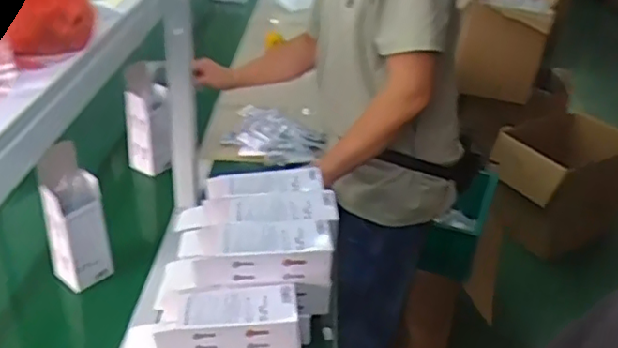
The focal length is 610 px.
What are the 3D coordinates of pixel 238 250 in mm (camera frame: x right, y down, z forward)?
(-98, 107, 850)

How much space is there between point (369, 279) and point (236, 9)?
4.166 ft

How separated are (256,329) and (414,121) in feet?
1.69

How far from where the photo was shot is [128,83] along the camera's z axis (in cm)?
126.6

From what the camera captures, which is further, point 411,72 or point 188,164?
point 188,164

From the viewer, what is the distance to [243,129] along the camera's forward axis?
56.51 inches

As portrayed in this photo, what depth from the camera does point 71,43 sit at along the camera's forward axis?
70.8 centimetres

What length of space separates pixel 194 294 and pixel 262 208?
16.8 cm

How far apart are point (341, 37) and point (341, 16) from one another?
0.04m

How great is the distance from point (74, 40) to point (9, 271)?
0.76 meters

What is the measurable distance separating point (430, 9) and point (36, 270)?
973 mm

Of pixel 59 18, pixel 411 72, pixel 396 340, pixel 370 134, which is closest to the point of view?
pixel 59 18

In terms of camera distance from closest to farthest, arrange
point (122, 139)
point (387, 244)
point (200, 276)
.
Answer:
point (200, 276), point (122, 139), point (387, 244)

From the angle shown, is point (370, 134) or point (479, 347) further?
point (479, 347)

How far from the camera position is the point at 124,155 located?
52.58 inches

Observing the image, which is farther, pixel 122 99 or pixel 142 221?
pixel 142 221

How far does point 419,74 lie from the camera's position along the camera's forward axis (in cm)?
96.5

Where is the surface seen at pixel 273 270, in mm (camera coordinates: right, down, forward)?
(-50, 135, 851)

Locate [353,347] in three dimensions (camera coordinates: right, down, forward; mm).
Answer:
(120, 473, 1648)

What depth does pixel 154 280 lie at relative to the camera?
3.307 ft

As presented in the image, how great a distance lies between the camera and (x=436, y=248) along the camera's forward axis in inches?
60.19

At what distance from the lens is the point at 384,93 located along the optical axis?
105.3 cm

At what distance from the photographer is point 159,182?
1.36 meters
